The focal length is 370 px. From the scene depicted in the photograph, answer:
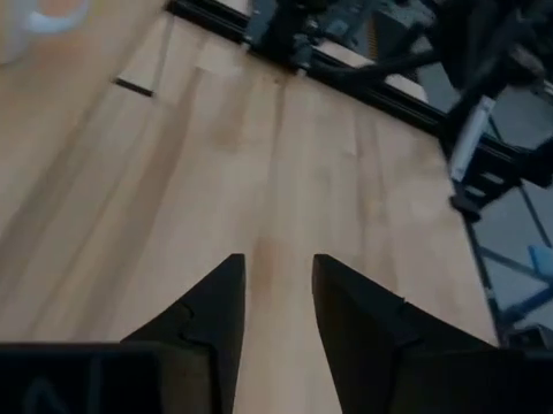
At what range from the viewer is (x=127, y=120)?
1.409 feet

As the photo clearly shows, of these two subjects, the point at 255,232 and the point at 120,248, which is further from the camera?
the point at 255,232

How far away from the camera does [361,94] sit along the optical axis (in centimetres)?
70.3

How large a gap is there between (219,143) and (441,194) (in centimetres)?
38.9

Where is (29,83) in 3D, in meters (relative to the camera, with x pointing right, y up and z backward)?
(-0.149, 0.075, -0.214)

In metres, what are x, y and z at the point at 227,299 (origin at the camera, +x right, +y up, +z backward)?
(-0.010, -0.019, -0.075)

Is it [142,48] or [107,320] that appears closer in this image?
[107,320]

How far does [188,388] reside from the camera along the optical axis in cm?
4.2

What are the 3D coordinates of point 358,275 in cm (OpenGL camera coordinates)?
(2.0, -1.7, -9.1)

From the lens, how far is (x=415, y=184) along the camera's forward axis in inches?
24.47

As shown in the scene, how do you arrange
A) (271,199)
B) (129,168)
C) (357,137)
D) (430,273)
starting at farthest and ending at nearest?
(357,137), (430,273), (271,199), (129,168)

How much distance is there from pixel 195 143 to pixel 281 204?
130 millimetres

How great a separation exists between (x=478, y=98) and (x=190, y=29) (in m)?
0.517

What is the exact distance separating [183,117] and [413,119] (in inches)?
18.41

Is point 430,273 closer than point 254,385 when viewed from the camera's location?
No

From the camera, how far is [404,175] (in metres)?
0.625

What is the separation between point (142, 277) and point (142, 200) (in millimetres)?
86

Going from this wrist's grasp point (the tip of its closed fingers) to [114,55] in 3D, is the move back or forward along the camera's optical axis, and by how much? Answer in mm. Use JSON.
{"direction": "forward", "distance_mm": 152}

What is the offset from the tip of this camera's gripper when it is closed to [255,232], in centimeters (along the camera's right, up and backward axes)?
(-2.7, -0.9, -30.4)

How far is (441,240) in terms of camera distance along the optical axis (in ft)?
1.854

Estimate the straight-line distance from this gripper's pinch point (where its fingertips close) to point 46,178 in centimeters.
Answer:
15.2

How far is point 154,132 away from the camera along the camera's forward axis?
43.7 cm

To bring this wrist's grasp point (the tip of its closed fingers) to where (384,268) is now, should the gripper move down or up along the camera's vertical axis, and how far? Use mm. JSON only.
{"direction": "down", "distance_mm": 57}

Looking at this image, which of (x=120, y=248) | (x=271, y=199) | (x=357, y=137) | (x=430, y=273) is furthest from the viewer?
(x=357, y=137)

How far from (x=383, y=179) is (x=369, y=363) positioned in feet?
1.787

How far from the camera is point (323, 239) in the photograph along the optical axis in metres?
0.456

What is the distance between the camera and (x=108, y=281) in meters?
0.298
